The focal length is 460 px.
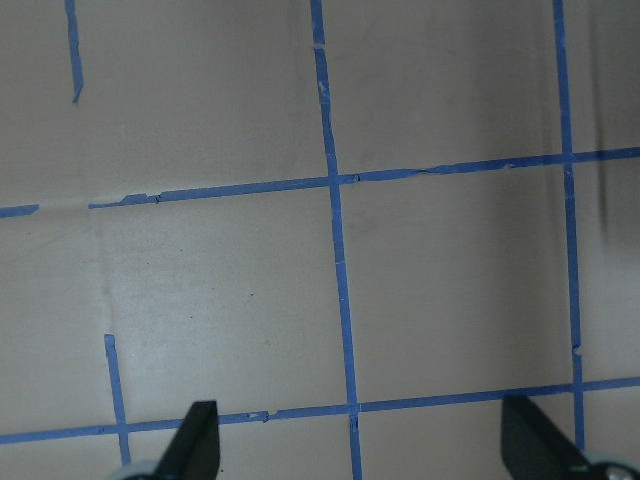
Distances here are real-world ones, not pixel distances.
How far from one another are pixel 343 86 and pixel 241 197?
0.15m

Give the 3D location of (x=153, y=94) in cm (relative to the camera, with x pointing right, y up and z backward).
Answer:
(-16.7, 14.5, -46.5)

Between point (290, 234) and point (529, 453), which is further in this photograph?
point (290, 234)

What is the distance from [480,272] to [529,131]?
15.1cm

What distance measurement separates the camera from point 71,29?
0.46m

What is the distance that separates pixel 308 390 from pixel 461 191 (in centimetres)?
26.1

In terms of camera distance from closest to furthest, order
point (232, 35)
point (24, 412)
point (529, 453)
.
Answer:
1. point (529, 453)
2. point (232, 35)
3. point (24, 412)

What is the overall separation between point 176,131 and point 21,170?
0.536ft

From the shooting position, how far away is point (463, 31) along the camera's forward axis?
1.497ft

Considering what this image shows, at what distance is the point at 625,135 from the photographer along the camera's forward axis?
46.4 cm

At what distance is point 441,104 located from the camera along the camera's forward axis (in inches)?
18.23

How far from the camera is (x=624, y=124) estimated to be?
46.3 centimetres

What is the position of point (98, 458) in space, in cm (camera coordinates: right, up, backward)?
(-23.7, -23.4, -50.1)

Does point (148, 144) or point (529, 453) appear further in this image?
point (148, 144)

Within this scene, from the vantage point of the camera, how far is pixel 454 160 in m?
0.47

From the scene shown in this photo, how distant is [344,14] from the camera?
45.6 centimetres

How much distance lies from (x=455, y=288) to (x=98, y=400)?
1.290 ft

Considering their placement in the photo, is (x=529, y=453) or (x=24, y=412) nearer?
(x=529, y=453)

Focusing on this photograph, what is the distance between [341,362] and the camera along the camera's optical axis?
0.49 meters

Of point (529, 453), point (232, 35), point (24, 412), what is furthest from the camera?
point (24, 412)

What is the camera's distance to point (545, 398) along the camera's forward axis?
1.608 feet

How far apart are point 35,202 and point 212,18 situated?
25.8 cm

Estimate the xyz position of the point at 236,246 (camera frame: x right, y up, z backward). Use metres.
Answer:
(-0.086, -0.007, -0.478)
